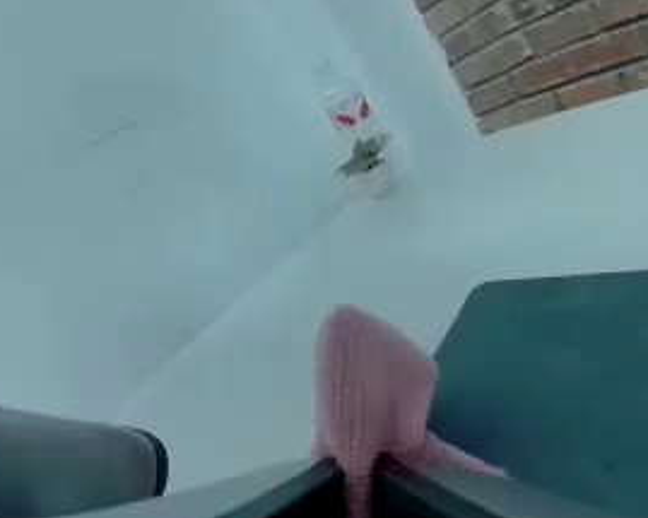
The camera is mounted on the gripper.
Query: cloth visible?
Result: Yes.
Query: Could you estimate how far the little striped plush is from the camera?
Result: Not in the image.
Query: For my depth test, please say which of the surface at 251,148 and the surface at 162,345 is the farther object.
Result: The surface at 251,148.
